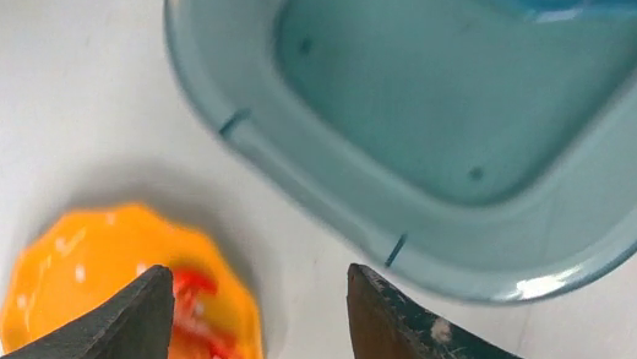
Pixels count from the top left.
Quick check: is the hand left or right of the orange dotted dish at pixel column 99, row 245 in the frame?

right

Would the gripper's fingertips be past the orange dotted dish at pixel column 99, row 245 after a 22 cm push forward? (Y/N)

Y

